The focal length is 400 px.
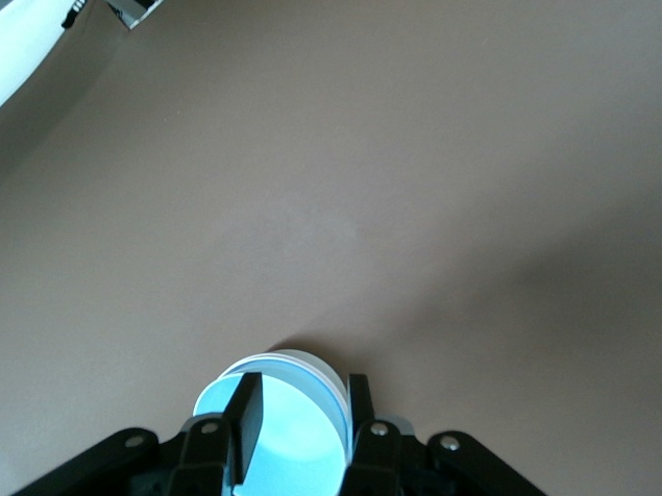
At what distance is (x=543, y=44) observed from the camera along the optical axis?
0.289 m

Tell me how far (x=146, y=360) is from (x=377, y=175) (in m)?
0.271

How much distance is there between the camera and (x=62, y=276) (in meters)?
0.389

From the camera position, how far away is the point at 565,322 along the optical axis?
0.985ft

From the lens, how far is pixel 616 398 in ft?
0.975

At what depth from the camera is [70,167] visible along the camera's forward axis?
1.240 feet

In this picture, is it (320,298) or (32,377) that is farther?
(32,377)

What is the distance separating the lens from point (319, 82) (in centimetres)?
32.3

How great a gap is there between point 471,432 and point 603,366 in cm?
11.1

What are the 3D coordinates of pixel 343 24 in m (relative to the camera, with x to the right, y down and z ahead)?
(0.010, -0.176, 0.316)

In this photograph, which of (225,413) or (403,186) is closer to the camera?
(225,413)

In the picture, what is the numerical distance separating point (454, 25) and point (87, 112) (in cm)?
32.7

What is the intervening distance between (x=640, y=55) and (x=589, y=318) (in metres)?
0.188

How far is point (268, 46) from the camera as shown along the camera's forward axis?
0.330 metres

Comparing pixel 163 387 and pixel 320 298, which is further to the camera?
pixel 163 387

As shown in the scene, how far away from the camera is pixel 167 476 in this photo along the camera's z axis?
0.103 m

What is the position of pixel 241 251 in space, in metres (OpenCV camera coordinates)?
(-0.077, 0.003, 0.348)
